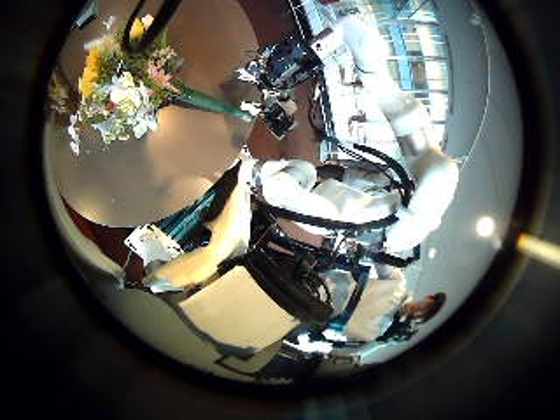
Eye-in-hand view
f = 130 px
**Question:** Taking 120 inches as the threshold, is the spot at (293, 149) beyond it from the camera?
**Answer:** no

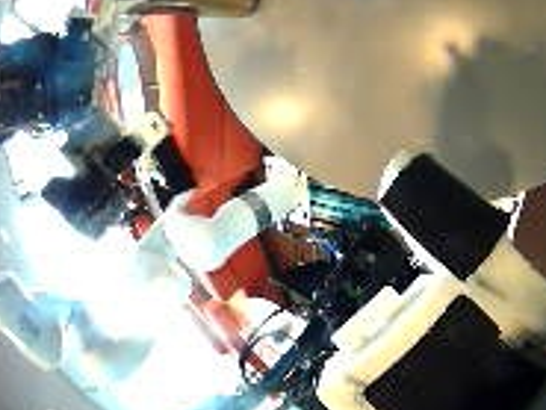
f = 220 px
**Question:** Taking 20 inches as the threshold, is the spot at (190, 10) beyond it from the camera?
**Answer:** no

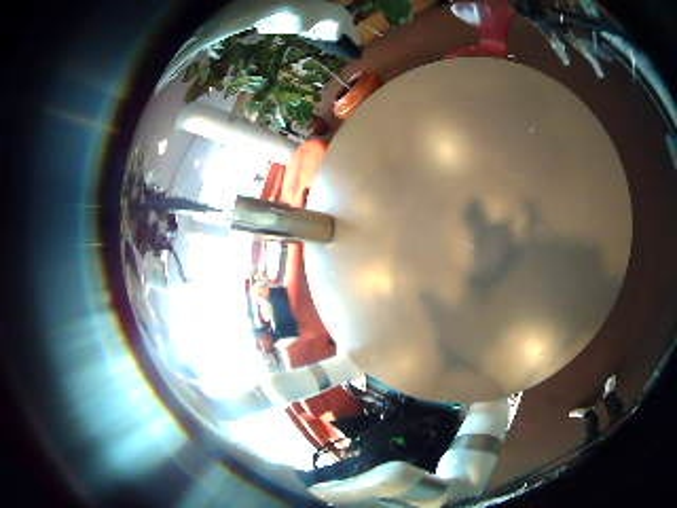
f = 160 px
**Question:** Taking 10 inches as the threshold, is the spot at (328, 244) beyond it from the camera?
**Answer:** yes

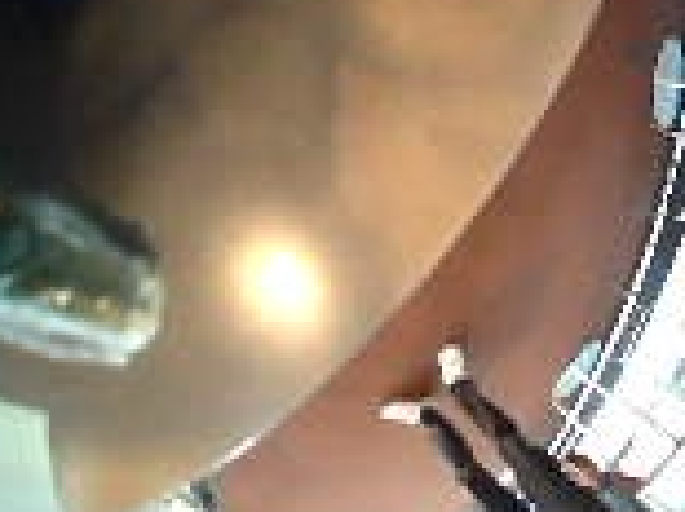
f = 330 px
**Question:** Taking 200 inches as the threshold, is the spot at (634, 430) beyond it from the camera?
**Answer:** no

